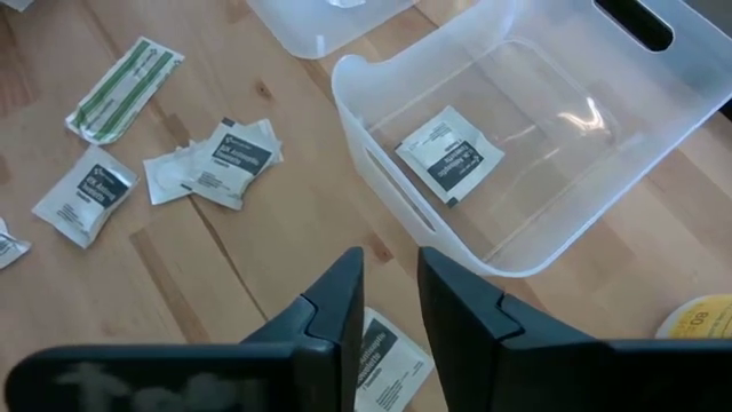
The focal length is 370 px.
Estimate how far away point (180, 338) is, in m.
0.221
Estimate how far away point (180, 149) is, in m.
0.258
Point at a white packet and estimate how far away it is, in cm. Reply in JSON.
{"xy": [77, 206], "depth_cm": 24.1}
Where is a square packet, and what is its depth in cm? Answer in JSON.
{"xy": [448, 152], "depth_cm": 25.5}
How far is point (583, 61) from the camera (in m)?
0.294
